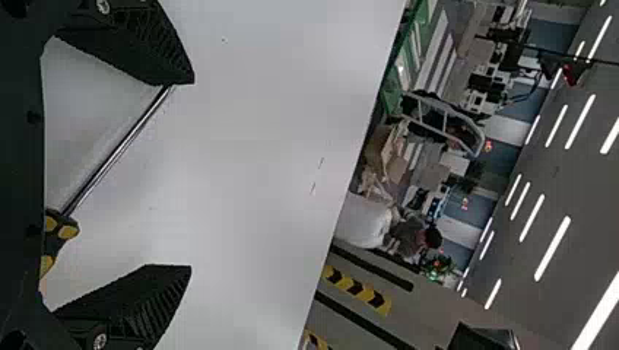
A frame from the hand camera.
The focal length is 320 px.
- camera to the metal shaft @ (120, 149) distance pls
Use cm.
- 17.1 centimeters
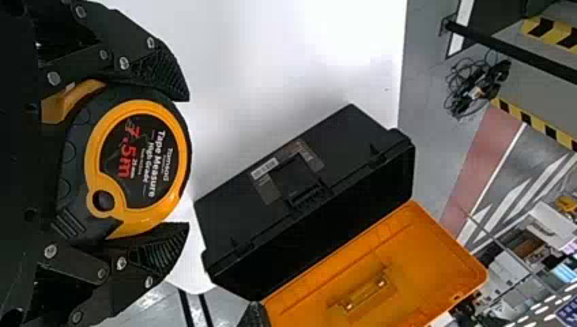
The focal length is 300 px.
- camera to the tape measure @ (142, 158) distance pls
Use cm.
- 14.3 centimeters
